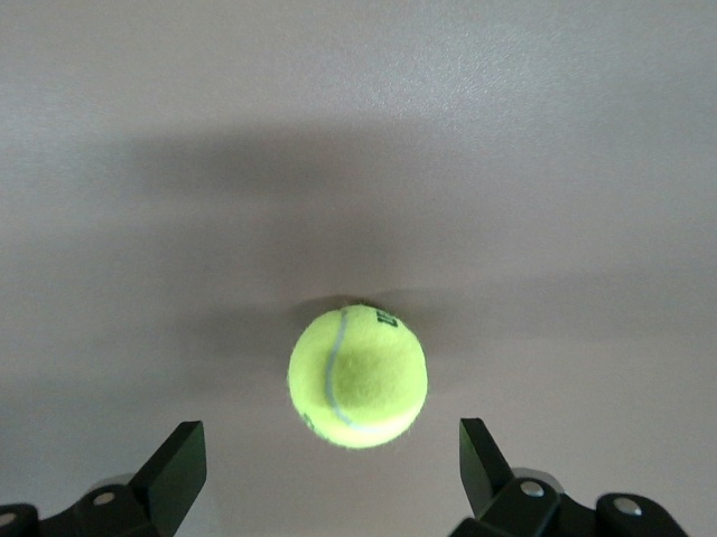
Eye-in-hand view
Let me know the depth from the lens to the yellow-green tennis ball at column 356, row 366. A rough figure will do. ~19 centimetres
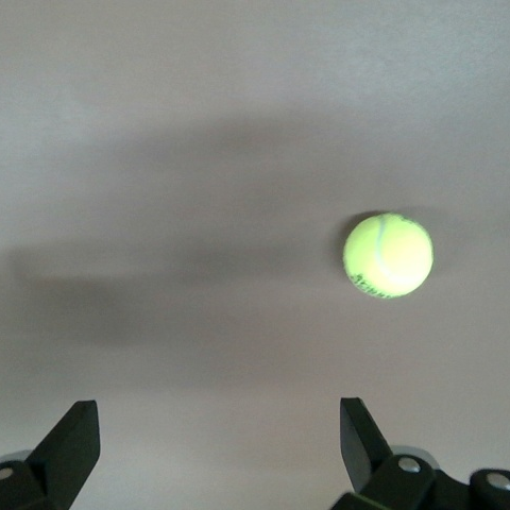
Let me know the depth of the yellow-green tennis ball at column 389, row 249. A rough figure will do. ~30 centimetres
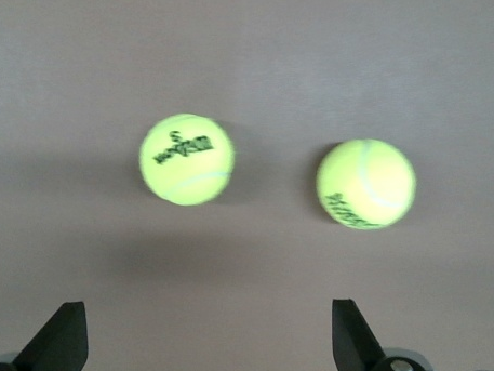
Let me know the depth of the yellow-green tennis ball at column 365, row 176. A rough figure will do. ~29 centimetres
